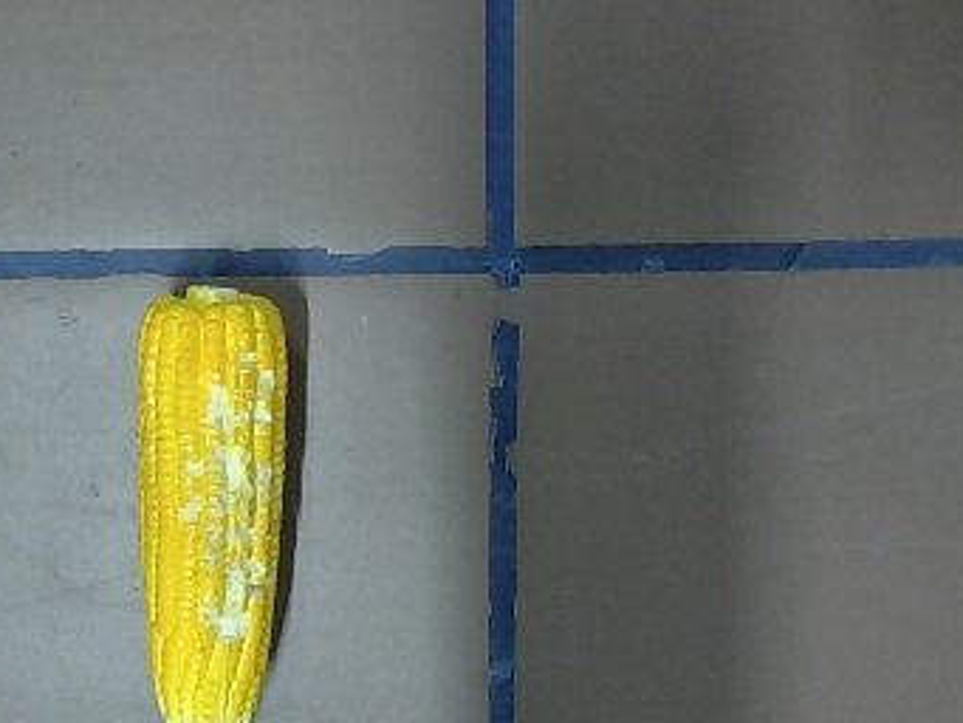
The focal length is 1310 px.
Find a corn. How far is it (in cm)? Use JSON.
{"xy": [216, 345], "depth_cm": 43.1}
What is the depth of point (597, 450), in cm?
47.8
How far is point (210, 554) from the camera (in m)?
0.44
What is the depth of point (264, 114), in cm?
46.1
